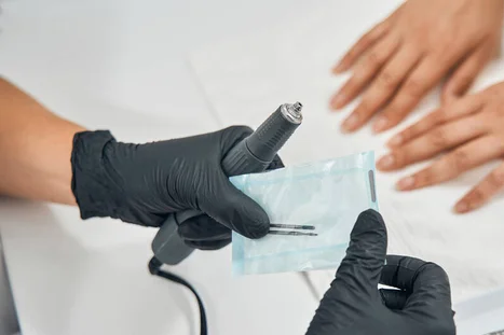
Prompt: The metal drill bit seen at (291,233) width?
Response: It measures about 0.3 cm.

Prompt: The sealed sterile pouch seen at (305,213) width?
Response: It measures about 7.4 cm.

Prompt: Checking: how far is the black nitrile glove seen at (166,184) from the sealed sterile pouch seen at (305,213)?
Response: 12.2 cm

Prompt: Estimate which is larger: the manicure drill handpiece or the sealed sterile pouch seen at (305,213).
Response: The manicure drill handpiece, in real size.

